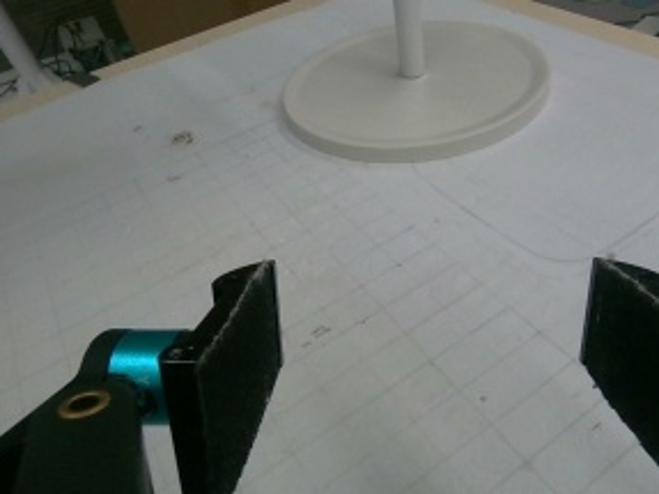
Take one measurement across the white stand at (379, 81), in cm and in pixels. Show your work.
Physical size ≈ 20.1 cm
Edge pixels: (290, 81), (545, 81)
Size in the image = 545 − 290 = 255 px
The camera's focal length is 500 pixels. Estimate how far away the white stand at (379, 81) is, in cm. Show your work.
Distance = focal length × physical size / size in the image = 500 × 20.1 / 255 = 39.4 cm
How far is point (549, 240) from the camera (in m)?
0.27
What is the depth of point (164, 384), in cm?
6.8
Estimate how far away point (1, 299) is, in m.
0.29
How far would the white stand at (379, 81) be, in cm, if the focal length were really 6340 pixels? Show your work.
Distance = focal length × physical size / size in the image = 6340 × 20.1 / 255 = 499.7 cm
